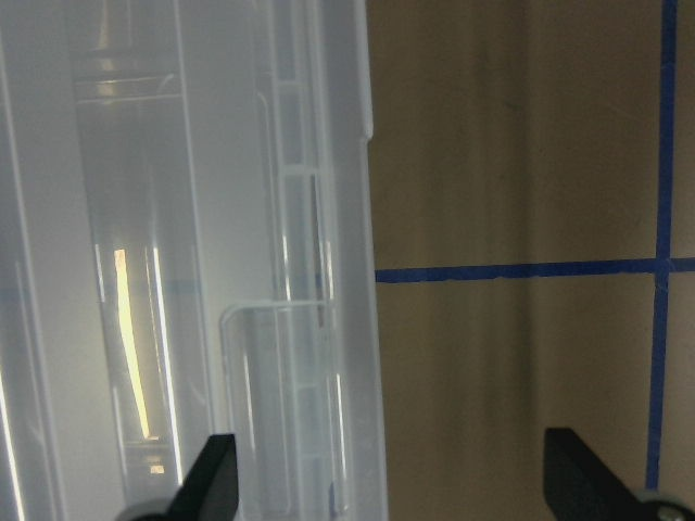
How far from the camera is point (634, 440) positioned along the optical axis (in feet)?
1.232

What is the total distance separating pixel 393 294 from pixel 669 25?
0.850 ft

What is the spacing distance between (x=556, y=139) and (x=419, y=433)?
232 millimetres

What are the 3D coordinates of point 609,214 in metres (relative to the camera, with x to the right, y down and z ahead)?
(0.182, -0.032, 0.353)

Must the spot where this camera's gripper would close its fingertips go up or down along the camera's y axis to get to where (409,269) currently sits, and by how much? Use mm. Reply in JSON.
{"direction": "up", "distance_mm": 51}

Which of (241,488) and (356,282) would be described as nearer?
(356,282)

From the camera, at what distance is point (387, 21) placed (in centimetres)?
33.5

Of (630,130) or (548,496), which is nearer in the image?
(548,496)

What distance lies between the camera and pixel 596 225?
354 mm

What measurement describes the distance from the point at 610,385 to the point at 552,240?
0.387 feet

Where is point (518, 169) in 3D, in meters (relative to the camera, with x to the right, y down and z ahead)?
(0.116, -0.063, 0.349)

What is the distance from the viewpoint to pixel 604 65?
339mm

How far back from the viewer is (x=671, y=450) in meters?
0.376

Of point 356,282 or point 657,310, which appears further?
point 657,310

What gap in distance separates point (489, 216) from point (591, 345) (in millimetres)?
121

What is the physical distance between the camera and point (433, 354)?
367 millimetres

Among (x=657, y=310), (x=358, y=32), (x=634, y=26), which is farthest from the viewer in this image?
(x=657, y=310)

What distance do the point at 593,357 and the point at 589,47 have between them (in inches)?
8.52

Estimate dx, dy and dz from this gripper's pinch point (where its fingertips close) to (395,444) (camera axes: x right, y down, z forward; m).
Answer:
(0.023, 0.080, 0.216)

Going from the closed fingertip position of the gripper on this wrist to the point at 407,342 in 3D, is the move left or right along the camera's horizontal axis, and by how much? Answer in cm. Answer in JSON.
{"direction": "right", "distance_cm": 3.0}

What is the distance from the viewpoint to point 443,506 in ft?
1.257

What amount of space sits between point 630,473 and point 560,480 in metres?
0.308

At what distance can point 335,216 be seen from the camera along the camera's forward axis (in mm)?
190

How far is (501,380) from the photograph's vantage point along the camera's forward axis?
370mm

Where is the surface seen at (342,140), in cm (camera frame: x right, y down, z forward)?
(-0.3, -4.5, 18.7)

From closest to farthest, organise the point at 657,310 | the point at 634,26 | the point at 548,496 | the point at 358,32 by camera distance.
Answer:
the point at 548,496 < the point at 358,32 < the point at 634,26 < the point at 657,310

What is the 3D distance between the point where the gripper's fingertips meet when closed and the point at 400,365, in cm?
21.1
